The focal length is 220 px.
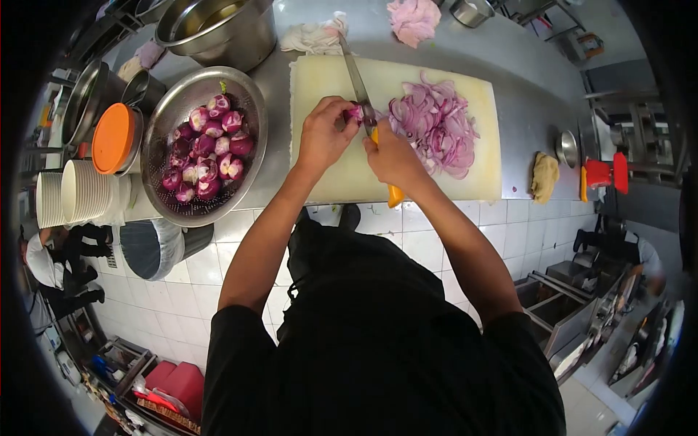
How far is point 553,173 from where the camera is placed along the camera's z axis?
452 millimetres

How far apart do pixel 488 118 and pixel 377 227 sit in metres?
1.007

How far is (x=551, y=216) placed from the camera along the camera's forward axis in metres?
1.476

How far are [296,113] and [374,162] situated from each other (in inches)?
7.16

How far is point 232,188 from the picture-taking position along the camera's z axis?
380mm

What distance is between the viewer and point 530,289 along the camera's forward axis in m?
1.524

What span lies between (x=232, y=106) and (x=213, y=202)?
0.200 meters

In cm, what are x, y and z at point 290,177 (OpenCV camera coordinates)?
(-10.1, -6.9, 33.2)

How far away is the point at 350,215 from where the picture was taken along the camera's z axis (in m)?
1.315

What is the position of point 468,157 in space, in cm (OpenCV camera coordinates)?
(23.5, -13.3, 40.8)

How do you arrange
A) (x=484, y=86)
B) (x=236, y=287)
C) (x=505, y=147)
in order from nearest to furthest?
(x=236, y=287) < (x=484, y=86) < (x=505, y=147)

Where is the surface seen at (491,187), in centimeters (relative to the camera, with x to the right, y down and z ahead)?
(30.7, -7.7, 43.5)

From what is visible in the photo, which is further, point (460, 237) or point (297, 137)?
point (297, 137)

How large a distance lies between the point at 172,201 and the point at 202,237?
3.047ft

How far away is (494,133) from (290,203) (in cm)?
46.0

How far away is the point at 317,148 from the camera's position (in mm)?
319

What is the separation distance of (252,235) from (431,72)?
478 mm

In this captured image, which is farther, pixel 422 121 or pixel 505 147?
pixel 505 147

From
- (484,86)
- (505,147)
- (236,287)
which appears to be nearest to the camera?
(236,287)

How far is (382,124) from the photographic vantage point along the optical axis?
0.342 m

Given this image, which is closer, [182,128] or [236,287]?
[236,287]

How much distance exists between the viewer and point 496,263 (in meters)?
0.271

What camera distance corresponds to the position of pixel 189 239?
3.053 feet
